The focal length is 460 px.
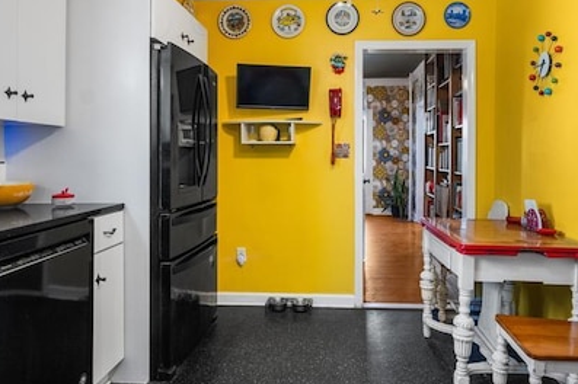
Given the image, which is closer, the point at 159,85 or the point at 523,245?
the point at 523,245

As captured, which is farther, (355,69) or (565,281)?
(355,69)

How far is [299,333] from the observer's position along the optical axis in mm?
3122

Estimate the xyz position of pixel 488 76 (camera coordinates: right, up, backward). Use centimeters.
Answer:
(156, 90, -349)

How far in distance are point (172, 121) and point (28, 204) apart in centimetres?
84

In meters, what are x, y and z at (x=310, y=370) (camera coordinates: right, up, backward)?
(0.13, -0.99, -2.55)

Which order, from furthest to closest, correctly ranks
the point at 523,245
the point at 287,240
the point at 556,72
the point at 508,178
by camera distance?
the point at 287,240 > the point at 508,178 > the point at 556,72 > the point at 523,245

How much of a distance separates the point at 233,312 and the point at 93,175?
1662 mm

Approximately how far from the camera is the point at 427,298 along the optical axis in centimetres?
288

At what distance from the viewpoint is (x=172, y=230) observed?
249 cm

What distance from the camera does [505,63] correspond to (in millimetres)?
3203

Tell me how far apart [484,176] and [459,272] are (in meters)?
1.74

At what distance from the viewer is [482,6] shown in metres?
3.48

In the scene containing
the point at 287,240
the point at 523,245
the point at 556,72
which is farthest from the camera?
the point at 287,240

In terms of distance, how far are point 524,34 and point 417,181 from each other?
5213 millimetres

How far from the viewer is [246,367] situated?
2609 mm

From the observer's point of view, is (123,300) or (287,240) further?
(287,240)

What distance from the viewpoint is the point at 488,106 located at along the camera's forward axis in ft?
11.5

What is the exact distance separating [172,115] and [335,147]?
157 cm

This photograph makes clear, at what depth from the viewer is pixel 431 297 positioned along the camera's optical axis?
288cm

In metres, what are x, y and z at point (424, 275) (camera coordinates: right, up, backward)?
(0.86, -0.53, -2.87)

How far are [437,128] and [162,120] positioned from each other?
4.68m

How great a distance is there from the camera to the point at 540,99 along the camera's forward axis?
2618mm
